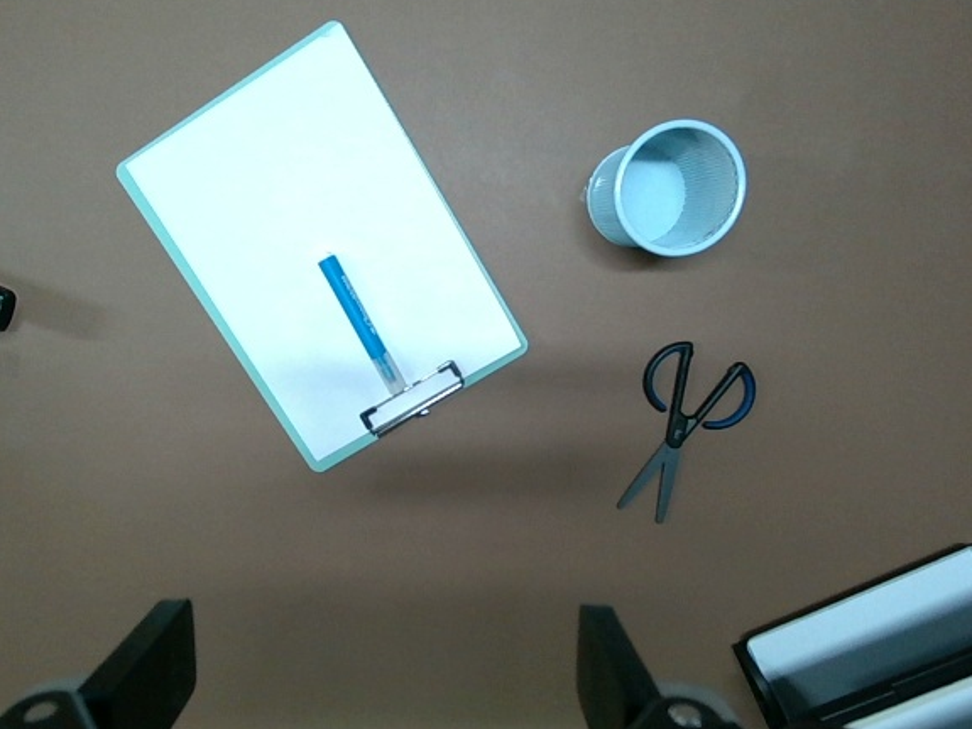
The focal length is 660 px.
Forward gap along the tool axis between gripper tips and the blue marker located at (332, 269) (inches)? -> 15.4 in
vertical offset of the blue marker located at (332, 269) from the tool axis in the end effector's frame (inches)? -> up 4.3 in
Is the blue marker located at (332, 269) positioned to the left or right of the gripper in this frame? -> left
